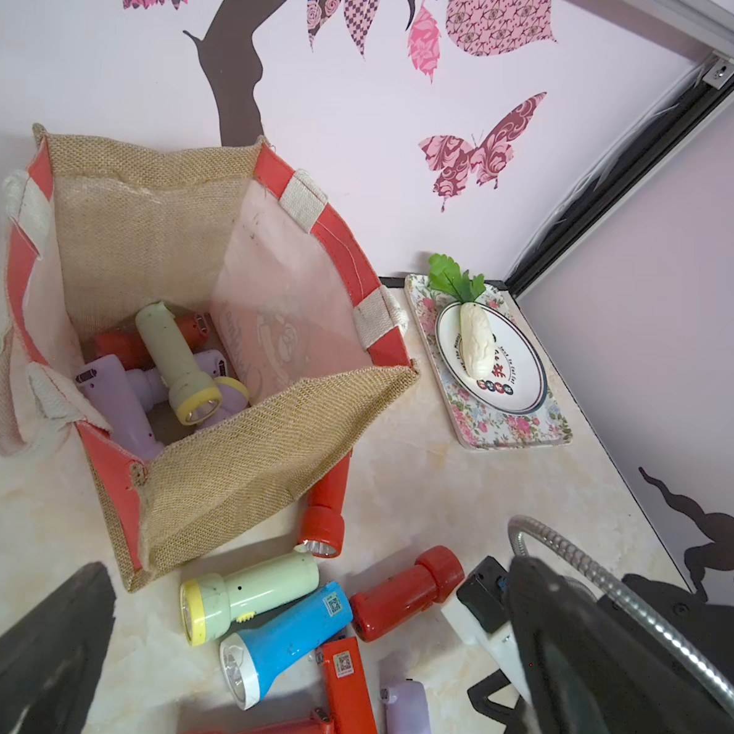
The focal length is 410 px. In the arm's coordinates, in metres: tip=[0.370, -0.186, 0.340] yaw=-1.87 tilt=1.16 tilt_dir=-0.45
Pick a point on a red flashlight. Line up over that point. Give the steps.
Red flashlight: at (382, 607)
Where the gripper would land: (177, 671)
Gap right in the picture ≈ 0.175 m
Gap up in the picture ≈ 0.047 m
Picture right, in the arm's axes = (cos(yaw), sin(yaw)) = (cos(-1.87), sin(-1.87)) = (-0.295, -0.956)
Picture up, in the arm's axes = (-sin(yaw), cos(yaw)) = (0.956, -0.295)
Move = gap right × picture right + gap up × picture up = 0.175 × (-0.295, -0.956) + 0.047 × (0.956, -0.295) = (-0.007, -0.181) m
New position = tip + move = (0.370, -0.186) + (-0.007, -0.181) = (0.363, -0.367) m
Length of the move = √((-0.007)² + (-0.181)²) = 0.181 m
Lined up to begin with (within 0.02 m)? 0.181 ≥ 0.02, so no
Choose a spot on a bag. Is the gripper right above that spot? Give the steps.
Bag: at (205, 229)
Where the gripper would land: (177, 671)
Gap right in the picture ≈ -0.047 m (measured parallel to the ground, though from here the point appears right of the landing spot)
Gap up in the picture ≈ 0.307 m
Picture right, in the arm's axes = (cos(yaw), sin(yaw)) = (cos(-1.87), sin(-1.87)) = (-0.295, -0.956)
Picture up, in the arm's axes = (-sin(yaw), cos(yaw)) = (0.956, -0.295)
Move = gap right × picture right + gap up × picture up = -0.047 × (-0.295, -0.956) + 0.307 × (0.956, -0.295) = (0.307, -0.046) m
New position = tip + move = (0.370, -0.186) + (0.307, -0.046) = (0.677, -0.232) m
Length of the move = √(0.307² + (-0.046)²) = 0.310 m
Lined up (within 0.02 m)? 0.310 ≥ 0.02, so no
